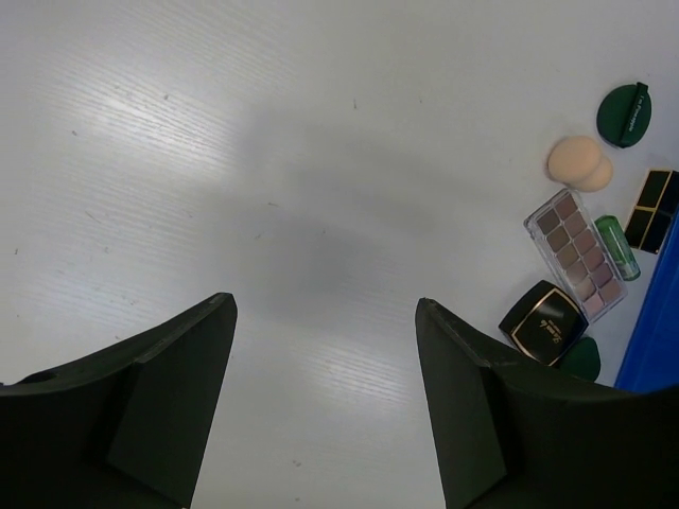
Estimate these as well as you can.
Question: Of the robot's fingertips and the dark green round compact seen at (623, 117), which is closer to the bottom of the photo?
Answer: The robot's fingertips

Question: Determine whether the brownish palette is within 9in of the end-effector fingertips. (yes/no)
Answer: No

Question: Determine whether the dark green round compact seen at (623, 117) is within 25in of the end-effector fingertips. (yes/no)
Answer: Yes

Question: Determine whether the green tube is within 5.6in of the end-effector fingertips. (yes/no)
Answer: No

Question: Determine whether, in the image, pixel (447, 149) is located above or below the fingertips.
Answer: Above

